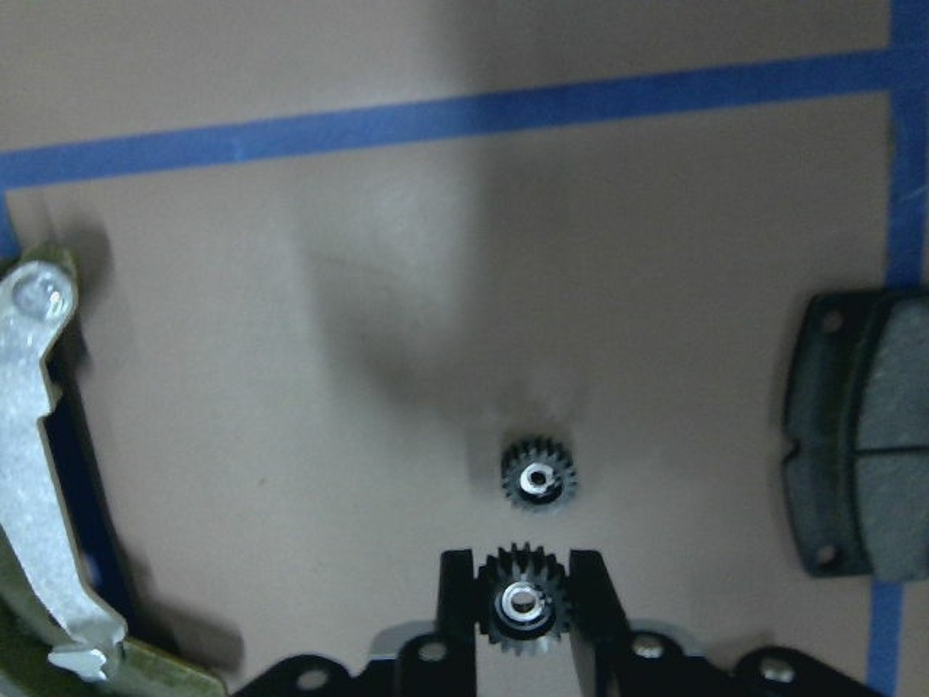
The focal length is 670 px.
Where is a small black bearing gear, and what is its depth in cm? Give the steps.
Location: (524, 609)
Edges: (479, 598), (566, 598)
Apparent size = 566 - 479 = 87 px
True size ≈ 1.8 cm
Depth = focal length × true size / apparent size = 670 × 1.8 / 87 = 13.9 cm
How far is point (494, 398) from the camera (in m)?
0.191
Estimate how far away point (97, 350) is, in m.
0.188
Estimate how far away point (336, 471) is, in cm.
19.8
